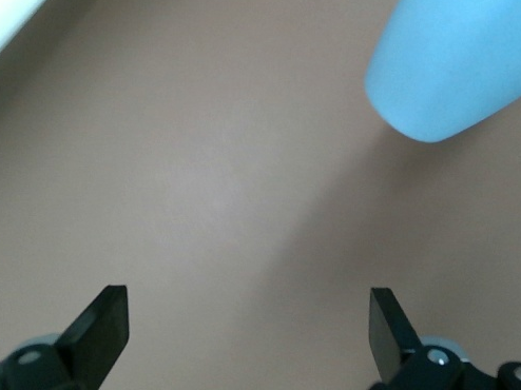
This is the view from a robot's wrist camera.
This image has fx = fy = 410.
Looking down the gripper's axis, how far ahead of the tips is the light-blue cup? 0.6 inches
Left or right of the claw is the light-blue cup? Right
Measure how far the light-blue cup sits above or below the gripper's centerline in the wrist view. Up by 4.7 inches
